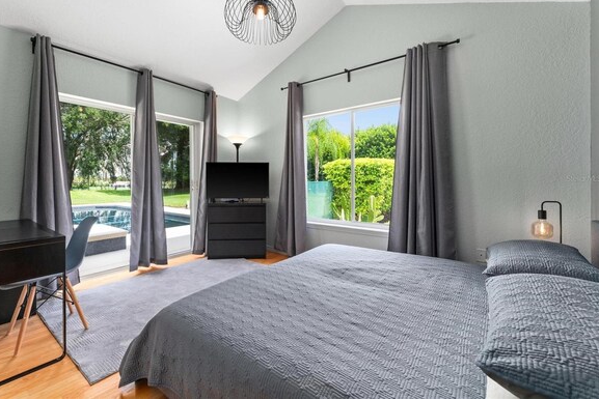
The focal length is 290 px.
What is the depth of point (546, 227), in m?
2.078
